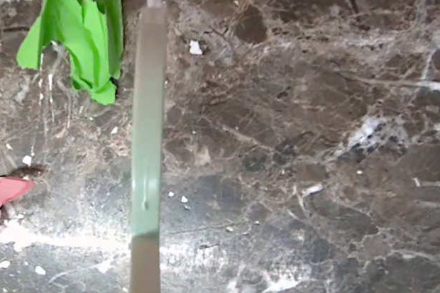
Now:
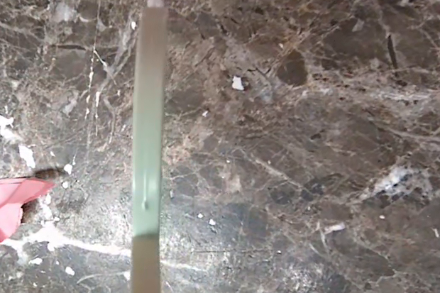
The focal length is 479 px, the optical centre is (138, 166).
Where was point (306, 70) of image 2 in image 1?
[265, 25]
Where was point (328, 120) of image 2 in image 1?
[293, 76]
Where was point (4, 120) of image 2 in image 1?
out of view
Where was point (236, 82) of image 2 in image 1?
[194, 47]
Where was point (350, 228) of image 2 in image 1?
[328, 187]
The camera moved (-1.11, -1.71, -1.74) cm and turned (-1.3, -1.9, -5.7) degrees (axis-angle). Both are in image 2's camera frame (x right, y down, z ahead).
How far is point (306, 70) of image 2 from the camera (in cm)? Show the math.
Match in image 1: (265, 25)
Lens distortion: small, but non-square pixels can throw off triangulation
Depth by eye ≈ 25.8 cm
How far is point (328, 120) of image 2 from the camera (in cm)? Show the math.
Match in image 1: (293, 76)
Lens distortion: small, but non-square pixels can throw off triangulation
Depth by eye ≈ 26.2 cm
